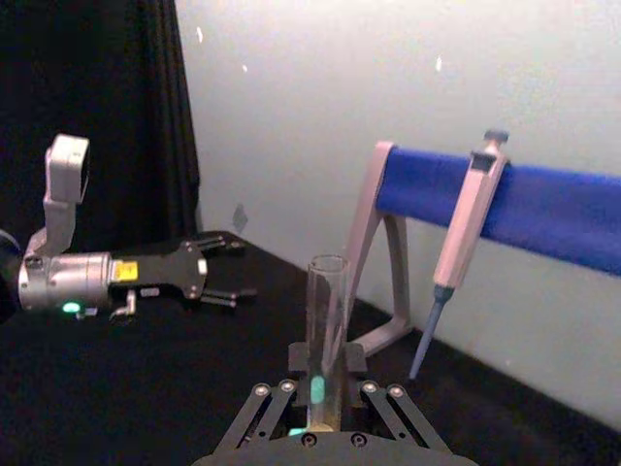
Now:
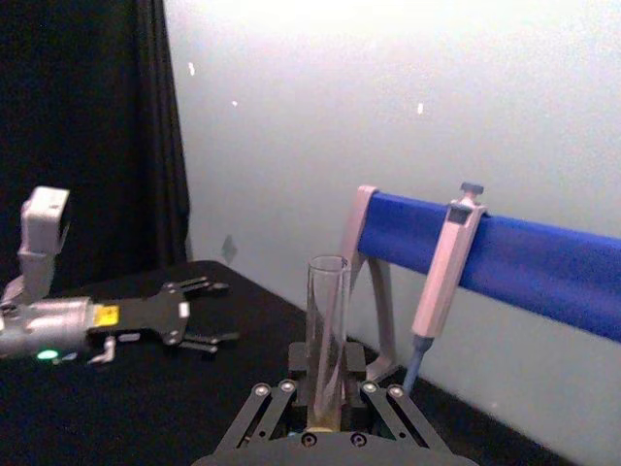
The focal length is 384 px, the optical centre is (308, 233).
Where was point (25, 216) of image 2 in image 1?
[48, 163]
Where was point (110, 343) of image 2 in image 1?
[131, 296]
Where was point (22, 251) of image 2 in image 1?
[46, 200]
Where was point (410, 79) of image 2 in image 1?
[429, 33]
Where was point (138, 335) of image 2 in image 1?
[158, 290]
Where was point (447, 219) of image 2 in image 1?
[470, 168]
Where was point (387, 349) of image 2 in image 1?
[402, 309]
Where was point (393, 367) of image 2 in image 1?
[407, 328]
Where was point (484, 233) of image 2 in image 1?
[509, 181]
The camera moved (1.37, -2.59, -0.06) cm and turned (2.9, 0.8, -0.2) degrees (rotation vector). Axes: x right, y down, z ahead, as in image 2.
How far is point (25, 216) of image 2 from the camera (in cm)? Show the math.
In image 1: (48, 163)
Lens distortion: small
Corrected for the turn = (48, 163) rotated by (-2.9, -0.8, 0.2) degrees = (42, 181)
Shift in y = 181 - 216 = -35 px
Pixels from centre = 181 - 233 = -52 px
Depth = (focal length * move down - pixels from centre * move ahead) / shift = (384 * (-2.59) - (-52) * (-0.06)) / (-35) = (-994.56 - 3.12) / (-35) = -997.68 / (-35) = 28.5 cm
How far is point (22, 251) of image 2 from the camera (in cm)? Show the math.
In image 1: (46, 200)
Lens distortion: small
Corrected for the turn = (46, 200) rotated by (-2.9, -0.8, 0.2) degrees = (39, 218)
Shift in y = 218 - 251 = -33 px
Pixels from centre = 218 - 233 = -15 px
Depth = (focal length * move down - pixels from centre * move ahead) / shift = (384 * (-2.59) - (-15) * (-0.06)) / (-33) = (-994.56 - 0.9) / (-33) = -995.46 / (-33) = 30.2 cm
